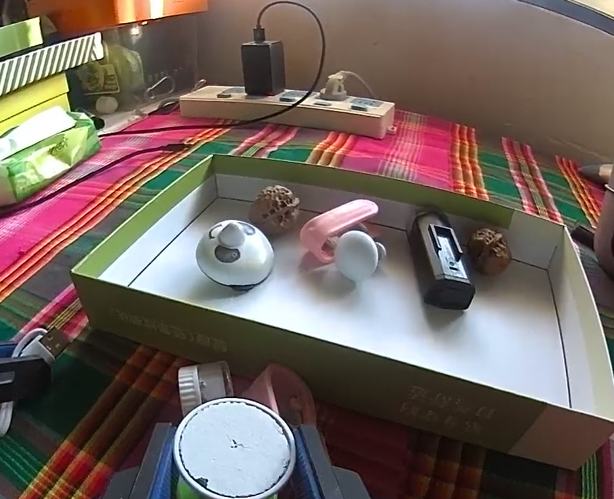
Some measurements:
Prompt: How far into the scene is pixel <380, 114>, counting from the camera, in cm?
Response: 42.2 cm.

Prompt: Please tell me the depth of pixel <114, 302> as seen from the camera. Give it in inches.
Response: 6.5 in.

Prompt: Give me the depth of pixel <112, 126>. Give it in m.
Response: 0.494 m.

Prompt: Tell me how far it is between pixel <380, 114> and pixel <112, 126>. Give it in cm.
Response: 33.6 cm.

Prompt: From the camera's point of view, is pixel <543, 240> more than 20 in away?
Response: No.

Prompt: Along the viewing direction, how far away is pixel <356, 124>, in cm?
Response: 43.1 cm.

